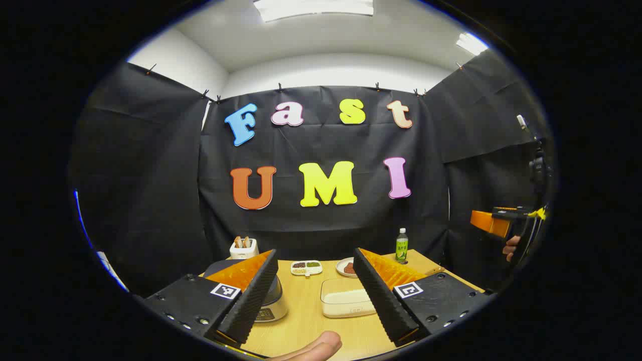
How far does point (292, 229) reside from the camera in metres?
0.905

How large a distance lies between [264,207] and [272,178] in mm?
209

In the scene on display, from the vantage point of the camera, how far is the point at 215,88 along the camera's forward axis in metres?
1.295

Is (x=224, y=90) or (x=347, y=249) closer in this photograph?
(x=347, y=249)

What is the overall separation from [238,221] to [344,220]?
658 millimetres

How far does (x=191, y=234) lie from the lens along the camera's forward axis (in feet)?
2.456

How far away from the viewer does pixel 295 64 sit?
1353 millimetres

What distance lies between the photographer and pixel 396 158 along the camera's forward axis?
89.7 cm

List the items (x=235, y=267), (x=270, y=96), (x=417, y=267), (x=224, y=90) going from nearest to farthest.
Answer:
1. (x=235, y=267)
2. (x=417, y=267)
3. (x=270, y=96)
4. (x=224, y=90)

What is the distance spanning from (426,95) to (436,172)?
0.739 meters

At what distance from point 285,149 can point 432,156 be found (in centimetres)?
94.7

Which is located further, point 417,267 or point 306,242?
point 306,242

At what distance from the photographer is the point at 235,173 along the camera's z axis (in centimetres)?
93.4

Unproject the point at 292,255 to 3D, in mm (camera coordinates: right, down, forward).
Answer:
(-176, 516, 888)

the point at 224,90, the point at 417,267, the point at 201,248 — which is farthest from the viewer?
the point at 224,90

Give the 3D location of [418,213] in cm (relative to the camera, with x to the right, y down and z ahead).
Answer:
(60.5, 21.5, 84.0)

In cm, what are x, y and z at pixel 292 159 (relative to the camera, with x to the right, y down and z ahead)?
(-17.3, -16.3, 95.7)

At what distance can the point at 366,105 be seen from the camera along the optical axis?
3.224 feet

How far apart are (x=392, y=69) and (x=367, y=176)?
4.089 ft

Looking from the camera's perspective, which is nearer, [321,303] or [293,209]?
[321,303]

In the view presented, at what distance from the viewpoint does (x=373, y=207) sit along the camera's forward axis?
894mm

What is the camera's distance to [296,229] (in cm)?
90.5

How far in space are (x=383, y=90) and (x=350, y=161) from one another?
738 mm
